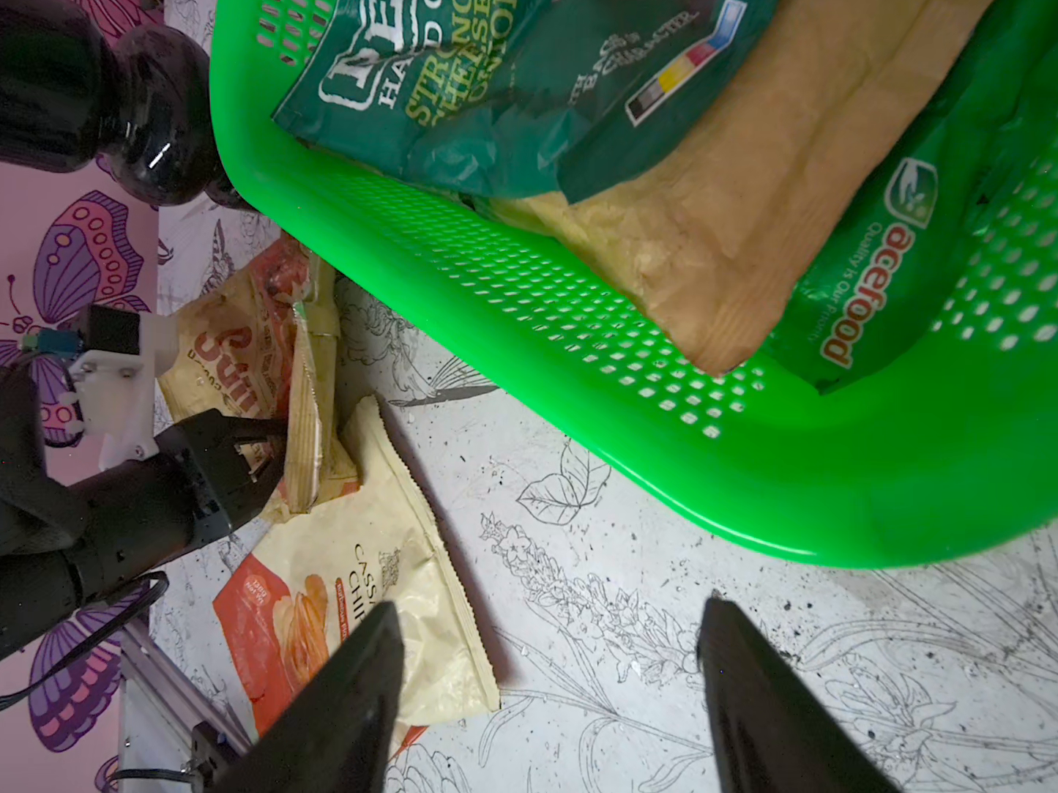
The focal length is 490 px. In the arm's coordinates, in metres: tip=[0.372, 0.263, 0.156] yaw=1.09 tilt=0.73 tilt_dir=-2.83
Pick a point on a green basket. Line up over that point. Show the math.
Green basket: at (700, 467)
Where the gripper would land: (735, 483)
Error right in the image ≈ 0.013 m (measured parallel to the ground, though from here the point appears left of the landing spot)
Error up in the image ≈ 0.023 m
Image right, in the arm's axes = (cos(yaw), sin(yaw)) = (cos(1.09), sin(1.09)) = (0.462, 0.887)
Image up, in the arm's axes = (-sin(yaw), cos(yaw)) = (-0.887, 0.462)
Move = error right × image right + error up × image up = 0.013 × (0.462, 0.887) + 0.023 × (-0.887, 0.462) = (-0.014, 0.022) m
Target = tip + move = (0.372, 0.263) + (-0.014, 0.022) = (0.358, 0.285) m
Length of the move = √((-0.014)² + 0.022²) = 0.026 m
Lined up to begin with (within 0.02 m)? 0.026 ≥ 0.02, so no
